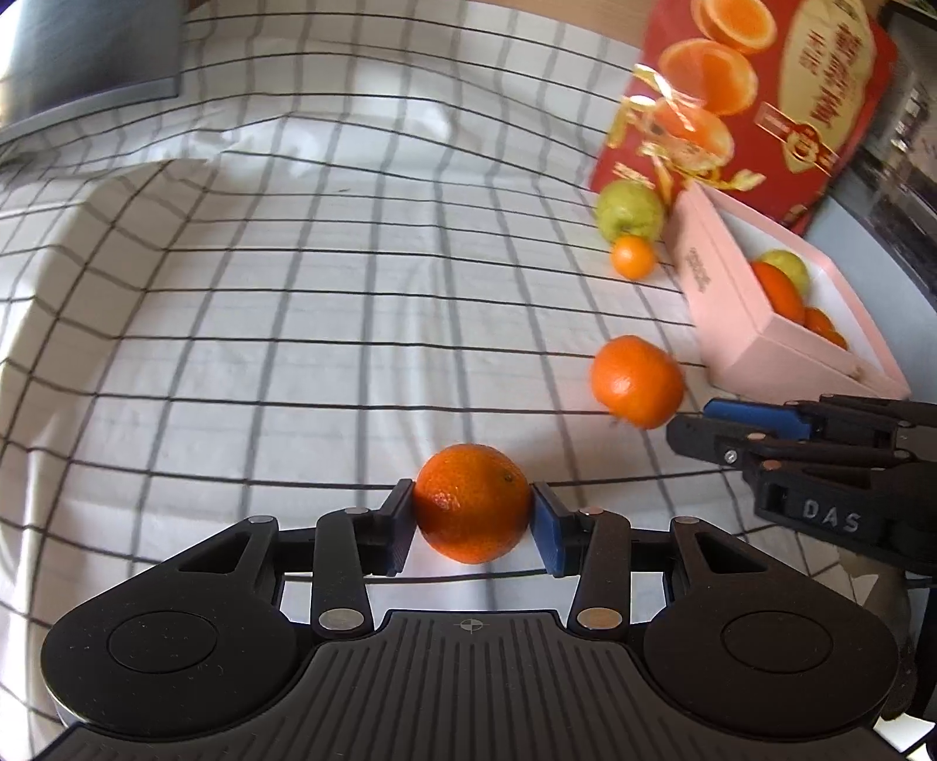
Suppose a laser rangefinder on the camera measures both. Which reflection returns later, the green fruit at x=629, y=207 or the bigger orange at x=473, y=497?
the green fruit
Is it false that the green fruit at x=629, y=207 is closer to the camera than the bigger orange at x=473, y=497?
yes
If the image were rotated a full 360 degrees, which side would the green fruit at x=629, y=207 be on, left or right?
right
If every pixel's x is replaced by image width minus x, does the bigger orange at x=473, y=497 then sit to the left or right of the green fruit at x=629, y=207?
right
